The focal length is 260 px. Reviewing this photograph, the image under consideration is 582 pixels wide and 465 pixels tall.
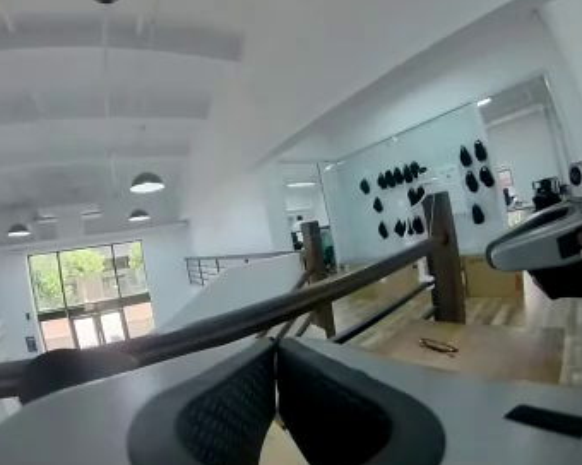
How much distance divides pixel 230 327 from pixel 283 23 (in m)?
2.916

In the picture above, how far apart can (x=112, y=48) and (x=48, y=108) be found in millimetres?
1677

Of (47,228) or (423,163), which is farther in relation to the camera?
(47,228)

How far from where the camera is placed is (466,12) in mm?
1065

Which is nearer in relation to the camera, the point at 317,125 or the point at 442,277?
the point at 442,277

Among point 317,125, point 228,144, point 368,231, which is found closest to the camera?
point 317,125

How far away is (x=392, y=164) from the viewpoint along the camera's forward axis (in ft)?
12.135

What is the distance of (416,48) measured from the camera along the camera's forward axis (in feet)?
4.558

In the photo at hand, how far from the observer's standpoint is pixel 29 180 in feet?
12.267

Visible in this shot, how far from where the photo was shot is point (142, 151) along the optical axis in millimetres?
4571

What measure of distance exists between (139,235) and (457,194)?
641.1 centimetres

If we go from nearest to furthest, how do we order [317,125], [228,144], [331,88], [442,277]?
[442,277] < [331,88] < [317,125] < [228,144]

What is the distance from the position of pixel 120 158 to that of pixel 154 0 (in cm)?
338.8

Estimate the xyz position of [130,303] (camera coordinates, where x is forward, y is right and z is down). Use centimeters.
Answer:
(583.5, -405.0, 188.5)

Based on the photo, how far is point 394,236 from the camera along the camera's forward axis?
3892 millimetres

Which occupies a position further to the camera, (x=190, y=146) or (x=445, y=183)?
(x=190, y=146)

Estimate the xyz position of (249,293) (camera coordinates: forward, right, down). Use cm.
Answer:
(228.4, -37.2, 55.1)

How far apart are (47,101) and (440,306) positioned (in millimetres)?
5030

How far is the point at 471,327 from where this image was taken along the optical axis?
2.784ft

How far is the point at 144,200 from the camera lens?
5603 mm

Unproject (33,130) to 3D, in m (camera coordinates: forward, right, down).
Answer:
(2.778, -4.056, -1.561)

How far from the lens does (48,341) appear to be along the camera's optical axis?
5010 mm

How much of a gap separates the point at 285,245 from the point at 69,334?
6.551m
